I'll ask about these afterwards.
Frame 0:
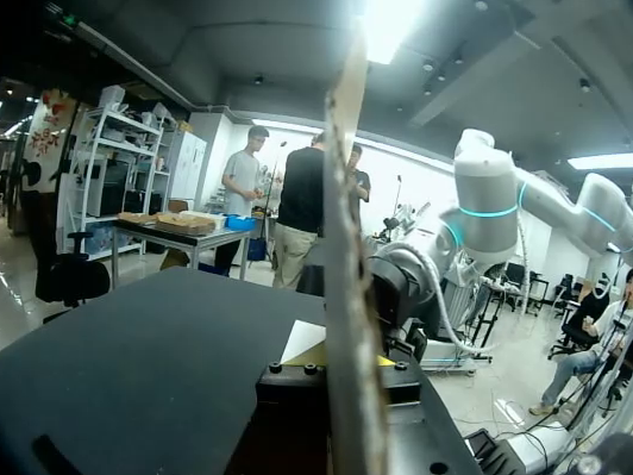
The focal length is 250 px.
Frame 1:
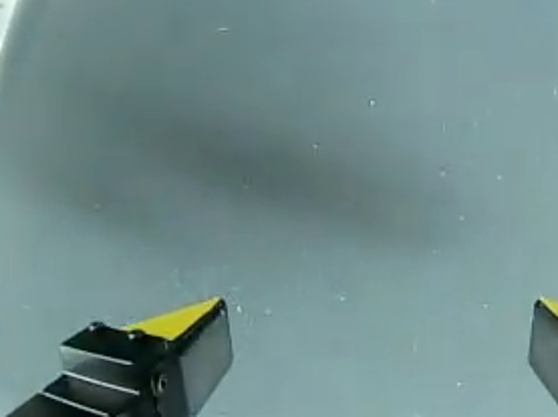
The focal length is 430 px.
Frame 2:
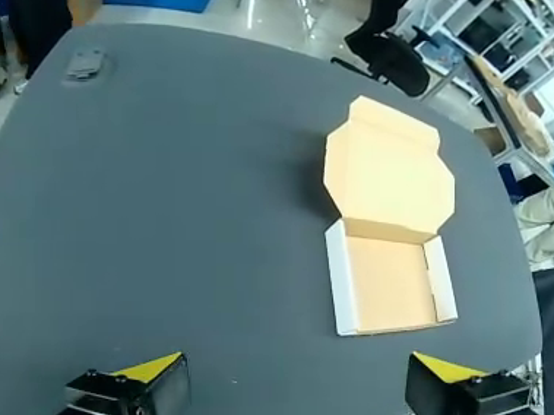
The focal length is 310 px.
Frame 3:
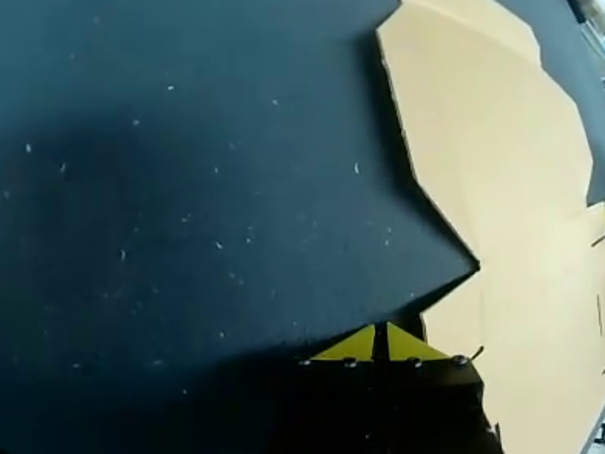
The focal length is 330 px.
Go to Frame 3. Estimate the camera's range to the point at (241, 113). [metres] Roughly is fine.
Seen from the camera, the point at (241, 113) lies at a depth of 0.1 m.

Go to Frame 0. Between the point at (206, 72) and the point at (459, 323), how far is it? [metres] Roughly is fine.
In the real scene, the point at (459, 323) and the point at (206, 72) are separated by 5.0 m, point to point.

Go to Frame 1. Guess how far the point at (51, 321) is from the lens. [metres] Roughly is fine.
The point at (51, 321) has a depth from the camera of 0.2 m.

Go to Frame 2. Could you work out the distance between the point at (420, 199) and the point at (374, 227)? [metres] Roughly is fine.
A string stretched from the point at (420, 199) to the point at (374, 227) would measure 0.1 m.

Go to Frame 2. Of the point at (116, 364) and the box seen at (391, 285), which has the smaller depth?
Measured from the camera, the closer of the point at (116, 364) and the box seen at (391, 285) is the point at (116, 364).

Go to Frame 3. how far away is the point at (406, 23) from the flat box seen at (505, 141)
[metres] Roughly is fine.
Measured in 3D, the distance from the flat box seen at (505, 141) to the point at (406, 23) is 0.1 m.

